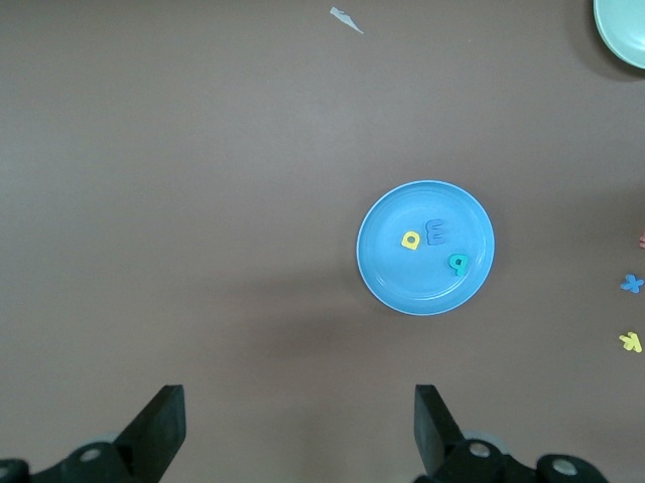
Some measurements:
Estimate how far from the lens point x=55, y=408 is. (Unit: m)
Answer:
around 0.621 metres
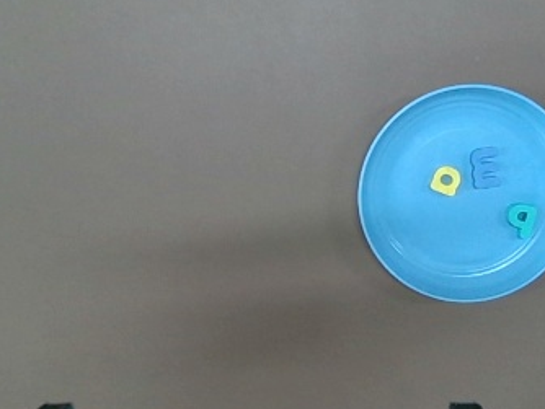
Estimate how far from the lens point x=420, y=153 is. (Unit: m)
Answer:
around 0.564 metres
